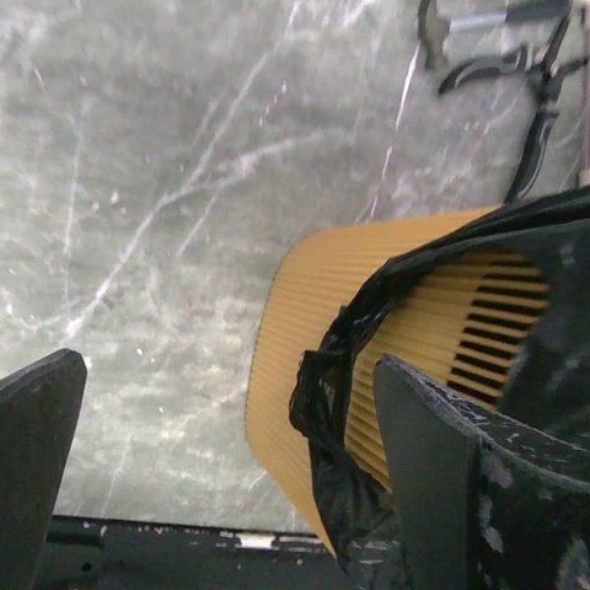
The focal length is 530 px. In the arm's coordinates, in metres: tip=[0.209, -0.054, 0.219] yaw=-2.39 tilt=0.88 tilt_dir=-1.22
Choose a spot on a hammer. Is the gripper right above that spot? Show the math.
Hammer: pixel (454, 25)
Going straight down, the gripper lands at: (101, 294)
Error right in the image: about 0.275 m
Error up in the image: about 0.208 m
Image right, in the arm's axes = (cos(yaw), sin(yaw)) = (cos(-2.39), sin(-2.39)) = (-0.731, -0.683)
Image up, in the arm's axes = (-sin(yaw), cos(yaw)) = (0.683, -0.731)
Move = error right * image right + error up * image up = 0.275 * (-0.731, -0.683) + 0.208 * (0.683, -0.731) = (-0.059, -0.340) m
New position = tip + move = (0.209, -0.054) + (-0.059, -0.340) = (0.150, -0.394) m
Distance to move = sqrt((-0.059)^2 + (-0.340)^2) = 0.345 m
Lined up (within 0.02 m)? 0.345 >= 0.02, so no
